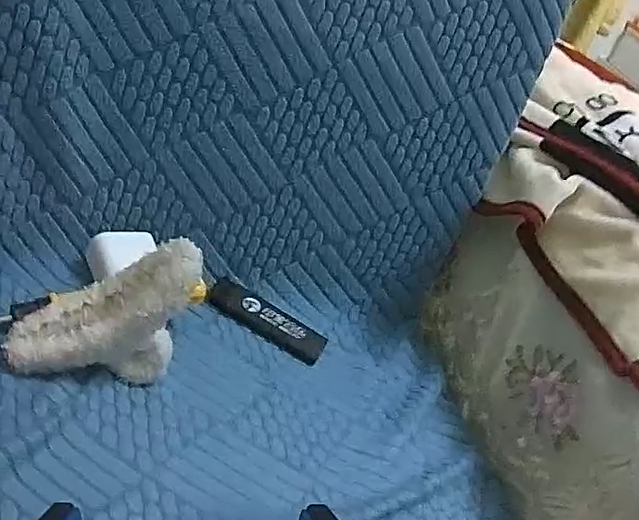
(1) Check which of the spot at pixel (52, 40) and the spot at pixel (210, 211) is farther from the camera.
Solution: The spot at pixel (210, 211) is further away.
(2) Give me the depth of the spot at pixel (158, 186). Round it.
Solution: About 0.42 m.
(3) dist the spot at pixel (210, 211) to the spot at pixel (285, 420)? Round it.
Solution: 0.14 m
(4) What distance is the spot at pixel (148, 29) from the camera at? Round it.
Solution: Approximately 0.36 m.
(5) Compare the depth of the spot at pixel (521, 84) and the spot at pixel (285, 420); which is closer to the camera?
Solution: Closer: the spot at pixel (285, 420)
(6) What is the distance between the camera and the spot at pixel (543, 469)? Round it.
Solution: Around 0.41 m.
